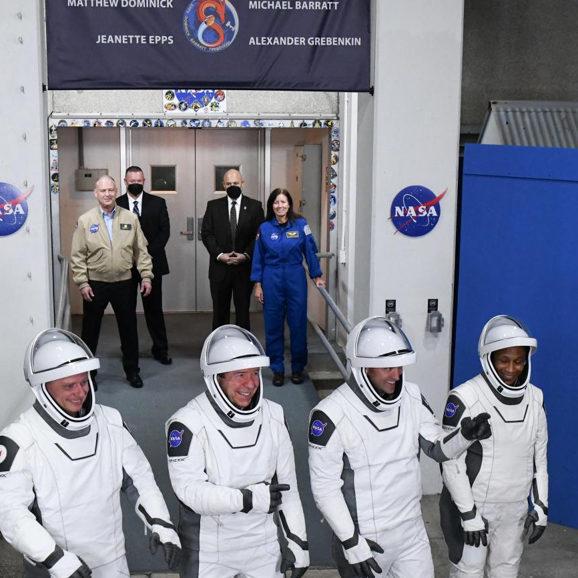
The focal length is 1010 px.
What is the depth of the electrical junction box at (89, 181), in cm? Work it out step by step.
Edges: (74, 173), (107, 173)
Real size ≈ 37.7 cm
Size in pixels = 107 − 74 = 33 px
Distance = focal length × real size / size in pixels = 1010 × 37.7 / 33 = 1153.8 cm
